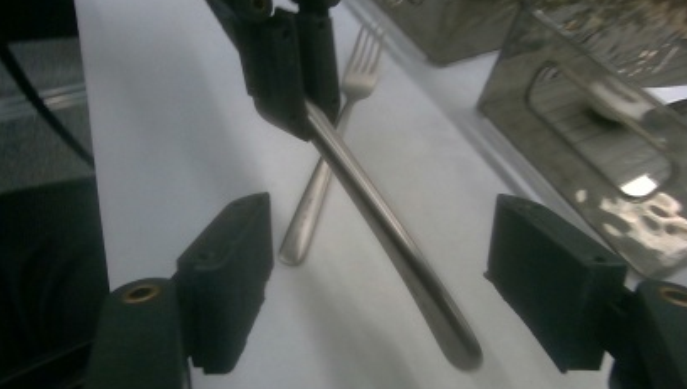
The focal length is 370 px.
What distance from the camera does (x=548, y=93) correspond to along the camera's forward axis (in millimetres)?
269

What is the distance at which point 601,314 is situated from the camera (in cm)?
7.0

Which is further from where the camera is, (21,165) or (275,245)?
(21,165)

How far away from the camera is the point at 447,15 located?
25.2 centimetres

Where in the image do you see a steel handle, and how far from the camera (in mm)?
(388, 234), 121 mm

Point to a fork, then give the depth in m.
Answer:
(314, 196), 0.205 m

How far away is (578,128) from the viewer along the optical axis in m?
0.249

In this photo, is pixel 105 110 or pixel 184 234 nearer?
pixel 184 234

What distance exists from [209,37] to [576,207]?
0.282 metres

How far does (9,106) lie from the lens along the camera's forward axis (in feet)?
3.928

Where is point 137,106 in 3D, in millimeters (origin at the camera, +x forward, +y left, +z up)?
(237, 134, 57)

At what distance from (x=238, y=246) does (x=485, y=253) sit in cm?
15.5

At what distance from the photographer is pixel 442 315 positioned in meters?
0.093

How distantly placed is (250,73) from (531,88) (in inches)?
6.50

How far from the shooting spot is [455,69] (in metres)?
0.283

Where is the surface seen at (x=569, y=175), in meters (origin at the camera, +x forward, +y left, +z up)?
(0.205, -0.128, 0.011)

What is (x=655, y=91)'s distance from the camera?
255 millimetres

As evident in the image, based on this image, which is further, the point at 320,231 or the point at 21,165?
the point at 21,165

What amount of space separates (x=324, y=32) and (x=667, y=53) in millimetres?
350
